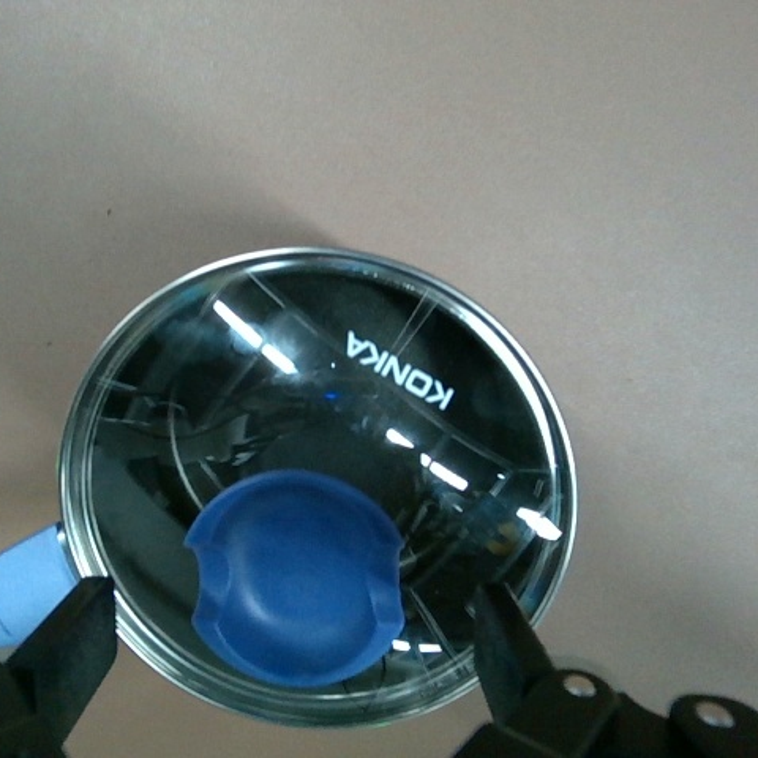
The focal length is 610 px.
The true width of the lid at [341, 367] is 16.8cm.
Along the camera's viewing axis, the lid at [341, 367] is 20.5cm out.
